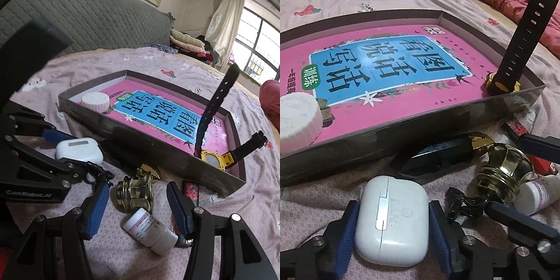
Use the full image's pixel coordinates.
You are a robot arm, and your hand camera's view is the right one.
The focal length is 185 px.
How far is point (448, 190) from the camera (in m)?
0.128
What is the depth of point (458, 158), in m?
0.131
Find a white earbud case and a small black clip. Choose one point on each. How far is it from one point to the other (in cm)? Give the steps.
White earbud case: at (391, 222), depth ≈ 9.7 cm
Small black clip: at (461, 202), depth ≈ 10.9 cm
Gap in the image plane ≈ 4.4 cm
Depth gap = 10.9 - 9.7 = 1.2 cm
Total distance = sqrt(gap in the image plane^2 + depth gap^2) = sqrt(4.4^2 + 1.2^2) = 4.6 cm
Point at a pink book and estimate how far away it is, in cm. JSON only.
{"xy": [384, 78], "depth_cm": 16.4}
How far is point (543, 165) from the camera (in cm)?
13.4
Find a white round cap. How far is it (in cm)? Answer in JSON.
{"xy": [291, 123], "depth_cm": 11.0}
